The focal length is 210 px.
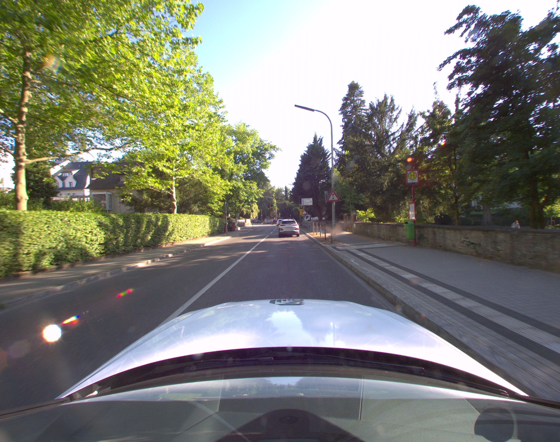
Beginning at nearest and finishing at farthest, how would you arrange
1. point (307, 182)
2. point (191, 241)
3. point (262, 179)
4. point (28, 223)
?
point (28, 223) → point (191, 241) → point (262, 179) → point (307, 182)

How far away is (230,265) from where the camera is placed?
6951mm

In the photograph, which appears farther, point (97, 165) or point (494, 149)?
point (97, 165)

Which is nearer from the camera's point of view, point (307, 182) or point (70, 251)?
point (70, 251)

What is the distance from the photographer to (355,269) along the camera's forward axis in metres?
5.95

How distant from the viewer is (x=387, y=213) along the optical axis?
50.6 ft

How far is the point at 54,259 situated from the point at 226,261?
17.9ft

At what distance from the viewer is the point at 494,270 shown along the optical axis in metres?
4.60

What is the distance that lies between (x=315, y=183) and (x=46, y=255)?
3666 centimetres

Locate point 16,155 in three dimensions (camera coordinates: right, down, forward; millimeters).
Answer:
(-9715, -2317, 7600)

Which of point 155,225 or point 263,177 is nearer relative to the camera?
point 155,225

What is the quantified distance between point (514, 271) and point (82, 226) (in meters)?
12.7

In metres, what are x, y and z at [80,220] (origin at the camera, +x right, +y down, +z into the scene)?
(-7.48, 0.01, 7.69)

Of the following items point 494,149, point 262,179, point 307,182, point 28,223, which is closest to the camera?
point 28,223

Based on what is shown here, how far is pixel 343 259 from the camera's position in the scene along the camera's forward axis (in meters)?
7.14

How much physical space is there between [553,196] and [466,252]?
5224 millimetres

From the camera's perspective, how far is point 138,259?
856 centimetres

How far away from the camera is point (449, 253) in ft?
21.8

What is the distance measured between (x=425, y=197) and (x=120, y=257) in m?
14.6

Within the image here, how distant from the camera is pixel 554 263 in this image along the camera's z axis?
4.23 m

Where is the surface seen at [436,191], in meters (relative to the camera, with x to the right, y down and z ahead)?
(8.38, -1.51, 11.47)

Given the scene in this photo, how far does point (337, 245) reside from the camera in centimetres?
1041

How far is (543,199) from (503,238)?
3.83 metres
